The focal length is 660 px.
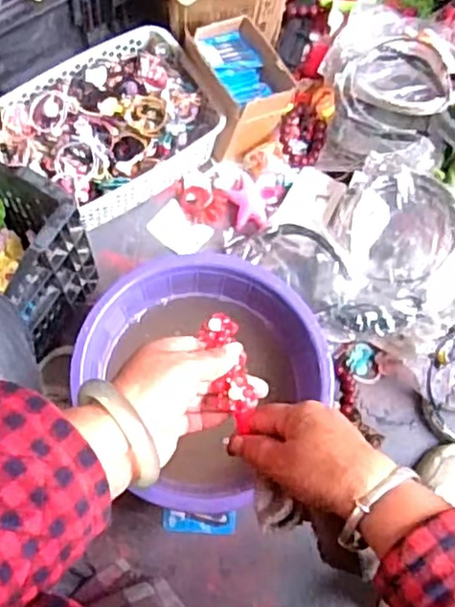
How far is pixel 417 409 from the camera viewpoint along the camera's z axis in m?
0.86

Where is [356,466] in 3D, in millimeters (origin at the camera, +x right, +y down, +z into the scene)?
(77, 99, 398)

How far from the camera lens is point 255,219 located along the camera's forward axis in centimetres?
90.3

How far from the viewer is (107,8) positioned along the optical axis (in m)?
0.87

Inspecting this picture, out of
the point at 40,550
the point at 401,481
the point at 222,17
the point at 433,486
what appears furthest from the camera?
the point at 222,17

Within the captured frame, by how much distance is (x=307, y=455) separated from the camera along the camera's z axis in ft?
1.34

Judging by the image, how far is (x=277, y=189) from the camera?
0.93m

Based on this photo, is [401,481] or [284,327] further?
[284,327]

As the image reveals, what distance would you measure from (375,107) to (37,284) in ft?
1.75

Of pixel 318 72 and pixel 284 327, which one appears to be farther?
pixel 318 72

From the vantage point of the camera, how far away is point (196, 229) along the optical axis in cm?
91.9

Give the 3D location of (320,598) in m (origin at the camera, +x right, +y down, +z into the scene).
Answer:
(0.108, 0.348, 0.767)

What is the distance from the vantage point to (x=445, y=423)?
849 mm

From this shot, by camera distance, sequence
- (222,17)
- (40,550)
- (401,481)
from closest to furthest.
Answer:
(40,550)
(401,481)
(222,17)

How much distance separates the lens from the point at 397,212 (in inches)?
34.38

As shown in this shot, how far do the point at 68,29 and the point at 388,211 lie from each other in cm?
48.3

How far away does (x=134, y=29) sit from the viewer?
2.961 ft

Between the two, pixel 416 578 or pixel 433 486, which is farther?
pixel 433 486

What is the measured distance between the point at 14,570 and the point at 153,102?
2.172 ft

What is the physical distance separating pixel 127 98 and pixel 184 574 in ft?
1.97

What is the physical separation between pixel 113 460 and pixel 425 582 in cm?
18.3

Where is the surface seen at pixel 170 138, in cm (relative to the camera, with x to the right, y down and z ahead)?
(-7.5, -21.2, 85.2)

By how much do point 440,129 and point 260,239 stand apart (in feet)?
0.90
